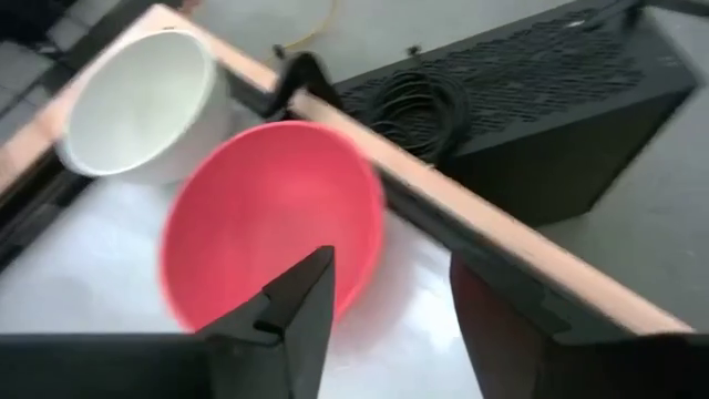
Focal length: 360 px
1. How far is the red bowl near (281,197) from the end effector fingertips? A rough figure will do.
About 19 centimeters.
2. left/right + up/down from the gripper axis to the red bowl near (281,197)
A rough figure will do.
Left: 7 centimeters, down: 4 centimeters.
